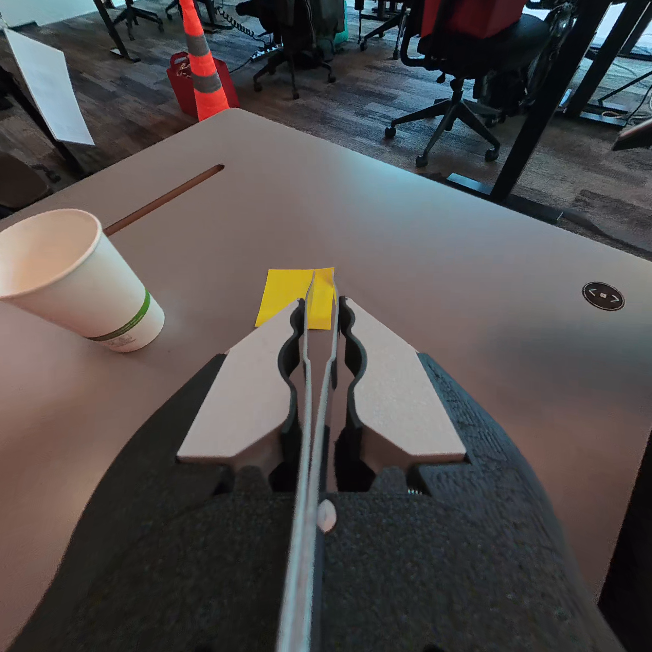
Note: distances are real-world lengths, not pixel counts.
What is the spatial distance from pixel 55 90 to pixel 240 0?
4201 mm

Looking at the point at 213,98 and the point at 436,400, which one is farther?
the point at 213,98

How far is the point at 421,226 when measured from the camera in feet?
1.115

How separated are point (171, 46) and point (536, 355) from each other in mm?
4757

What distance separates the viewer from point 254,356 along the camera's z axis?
9.4cm

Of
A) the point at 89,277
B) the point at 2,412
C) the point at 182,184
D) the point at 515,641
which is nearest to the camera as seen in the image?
the point at 515,641

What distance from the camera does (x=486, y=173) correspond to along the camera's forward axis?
1.507 metres

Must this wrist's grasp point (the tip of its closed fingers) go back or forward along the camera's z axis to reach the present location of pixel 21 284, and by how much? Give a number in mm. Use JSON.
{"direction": "forward", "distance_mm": 65}

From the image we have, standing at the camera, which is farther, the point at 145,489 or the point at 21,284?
the point at 21,284

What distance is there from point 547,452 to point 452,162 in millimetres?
1816

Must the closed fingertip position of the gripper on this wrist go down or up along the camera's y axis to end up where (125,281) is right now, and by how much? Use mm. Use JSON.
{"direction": "up", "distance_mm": 24}

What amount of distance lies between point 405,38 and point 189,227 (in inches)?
66.41

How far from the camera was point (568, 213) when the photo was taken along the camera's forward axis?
130.0 centimetres

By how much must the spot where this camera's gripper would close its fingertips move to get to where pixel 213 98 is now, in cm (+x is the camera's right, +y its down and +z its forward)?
(-52.4, -104.1, 111.6)

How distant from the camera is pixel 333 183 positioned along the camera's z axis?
39.9 cm

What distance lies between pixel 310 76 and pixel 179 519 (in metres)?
3.226

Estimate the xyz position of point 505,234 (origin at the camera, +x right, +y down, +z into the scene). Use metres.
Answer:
(0.211, -0.108, 0.322)

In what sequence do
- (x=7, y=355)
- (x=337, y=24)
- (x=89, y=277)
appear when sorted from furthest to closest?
(x=337, y=24) → (x=7, y=355) → (x=89, y=277)

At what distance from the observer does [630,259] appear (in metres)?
0.290

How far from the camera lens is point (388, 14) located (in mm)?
3068

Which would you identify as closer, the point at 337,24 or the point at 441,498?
the point at 441,498

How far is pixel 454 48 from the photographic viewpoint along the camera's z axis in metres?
1.218

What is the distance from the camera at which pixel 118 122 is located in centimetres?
219.0

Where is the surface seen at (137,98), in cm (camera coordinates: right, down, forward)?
(-167.2, -201.8, 242.5)

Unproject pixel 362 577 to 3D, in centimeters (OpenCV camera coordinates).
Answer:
(0.6, 3.9, 4.3)

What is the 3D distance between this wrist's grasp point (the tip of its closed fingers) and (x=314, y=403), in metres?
0.115

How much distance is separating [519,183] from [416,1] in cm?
95.7
